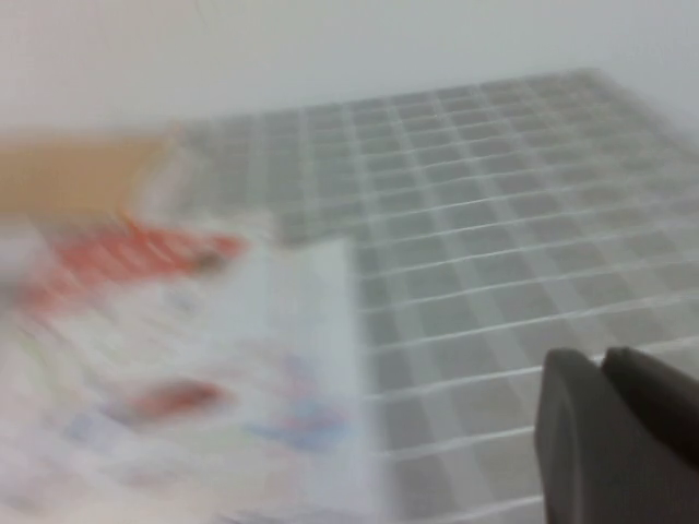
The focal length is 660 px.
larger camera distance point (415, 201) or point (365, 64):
point (365, 64)
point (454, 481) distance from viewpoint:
285 millimeters
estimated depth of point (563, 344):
339 millimeters
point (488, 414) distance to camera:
311 millimeters
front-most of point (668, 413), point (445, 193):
point (668, 413)
